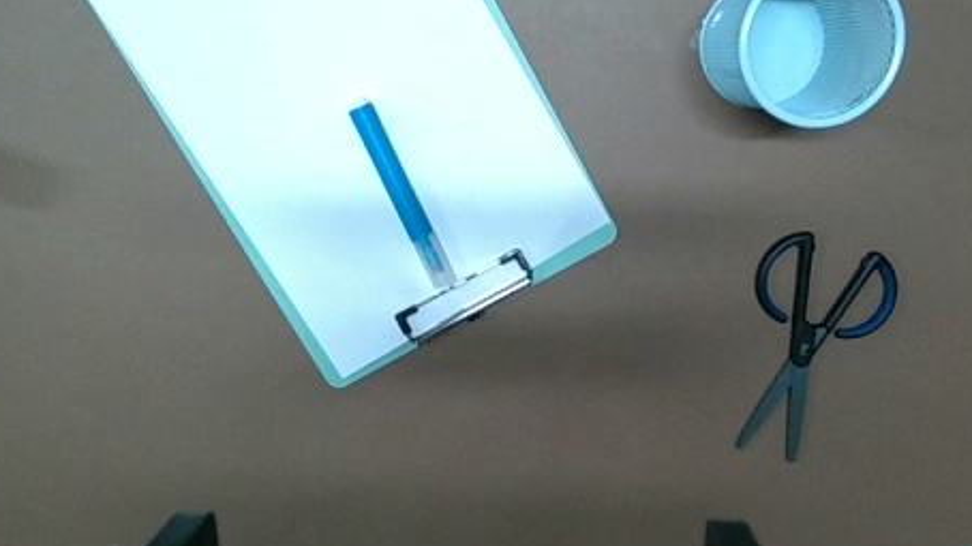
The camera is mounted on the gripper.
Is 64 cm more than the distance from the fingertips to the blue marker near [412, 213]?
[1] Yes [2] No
1
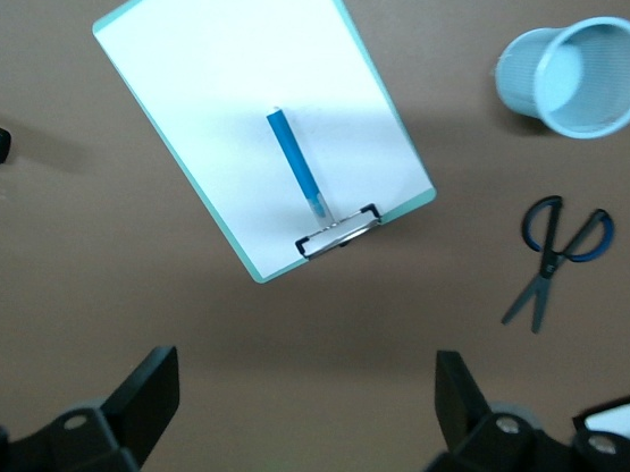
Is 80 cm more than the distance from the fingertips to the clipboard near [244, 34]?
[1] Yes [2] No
1
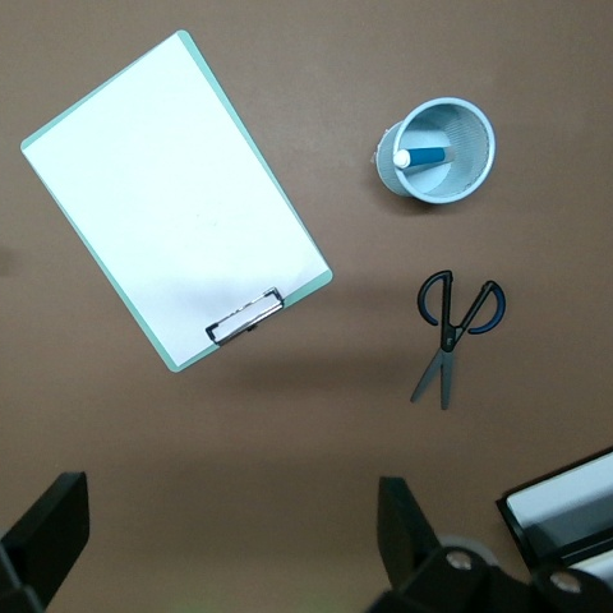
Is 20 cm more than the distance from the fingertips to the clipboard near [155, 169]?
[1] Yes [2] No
2
